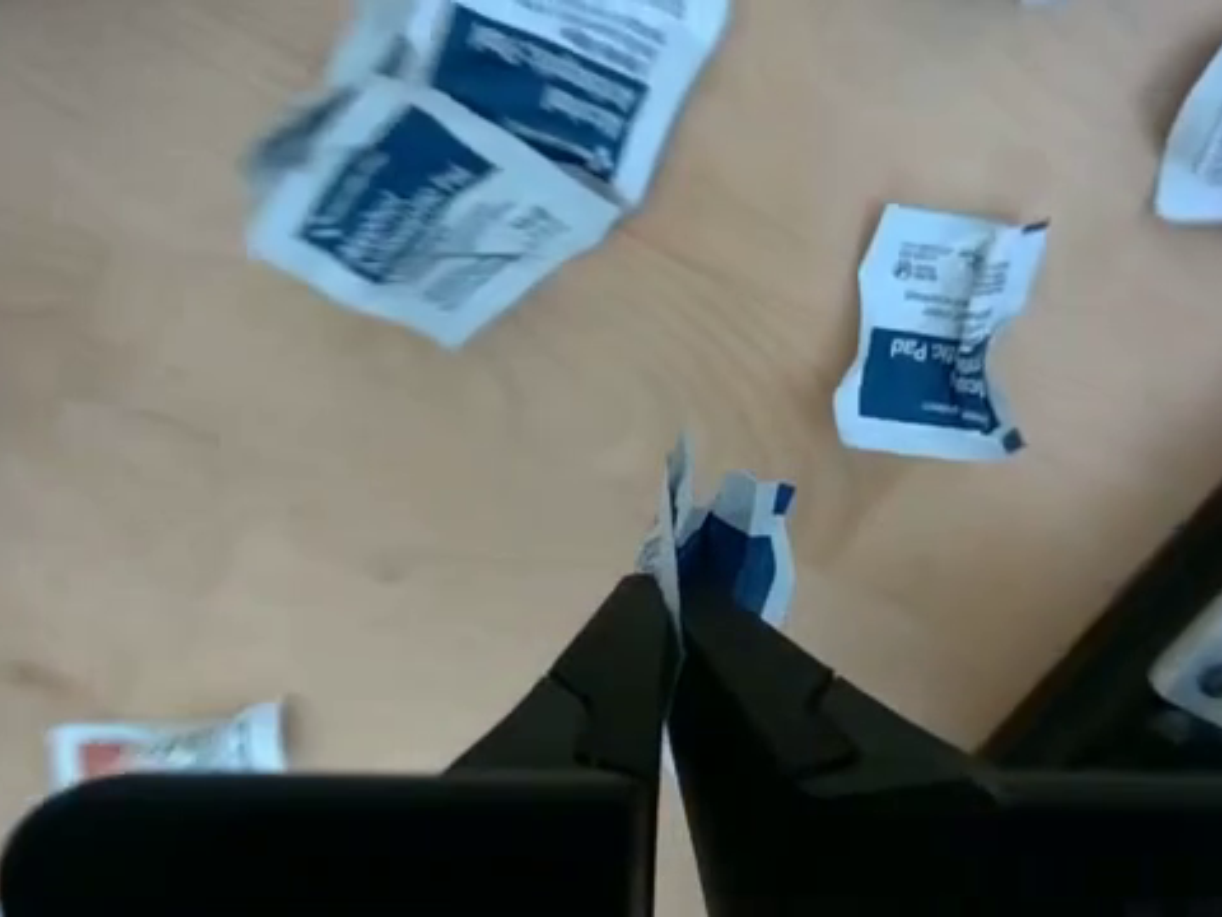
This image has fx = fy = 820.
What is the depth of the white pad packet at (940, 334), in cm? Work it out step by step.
Real span: about 4.9 cm
Edges: (925, 457), (955, 215)
Span in pixels = sqrt((955 - 925)^2 + (457 - 215)^2) = 244 px
Depth = focal length * real span / span in pixels = 820 * 4.9 / 244 = 16.5 cm
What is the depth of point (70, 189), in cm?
15.6
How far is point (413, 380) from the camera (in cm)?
17.3
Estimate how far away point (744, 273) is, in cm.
16.5
